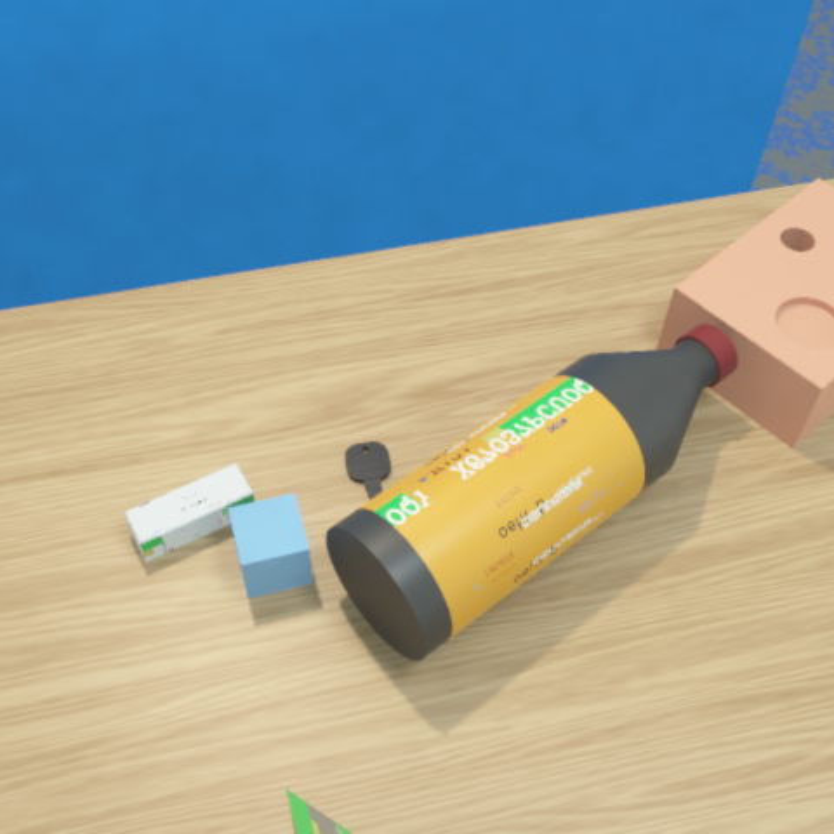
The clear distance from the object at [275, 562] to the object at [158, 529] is 1.1 cm.
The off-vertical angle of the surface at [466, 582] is 34 degrees.
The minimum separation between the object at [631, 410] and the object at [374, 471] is 1.6 cm.
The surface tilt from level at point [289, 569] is 90 degrees.
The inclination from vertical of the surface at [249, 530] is 90 degrees.
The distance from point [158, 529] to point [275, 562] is 6.2 cm.
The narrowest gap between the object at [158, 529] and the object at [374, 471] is 4.9 cm.
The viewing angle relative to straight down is 37 degrees.
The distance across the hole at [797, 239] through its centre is 1.8 cm.
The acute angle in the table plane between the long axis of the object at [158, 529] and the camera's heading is 58 degrees.
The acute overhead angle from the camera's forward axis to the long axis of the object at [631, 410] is 48 degrees.
